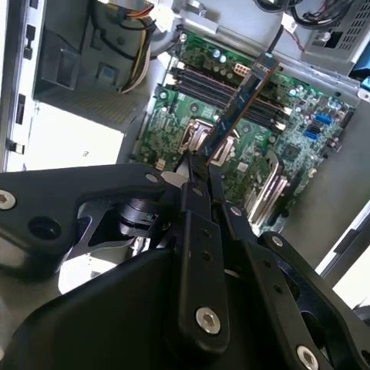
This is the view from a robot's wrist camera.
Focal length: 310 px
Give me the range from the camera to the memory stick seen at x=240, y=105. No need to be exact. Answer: approximately 16 cm
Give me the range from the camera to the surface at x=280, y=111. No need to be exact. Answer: approximately 38 cm
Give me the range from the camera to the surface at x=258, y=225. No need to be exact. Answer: approximately 47 cm
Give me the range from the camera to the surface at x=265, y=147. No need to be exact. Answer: approximately 42 cm
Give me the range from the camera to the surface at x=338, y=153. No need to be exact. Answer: approximately 39 cm
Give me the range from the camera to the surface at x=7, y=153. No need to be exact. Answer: approximately 27 cm
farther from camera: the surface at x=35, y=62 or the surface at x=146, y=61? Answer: the surface at x=146, y=61
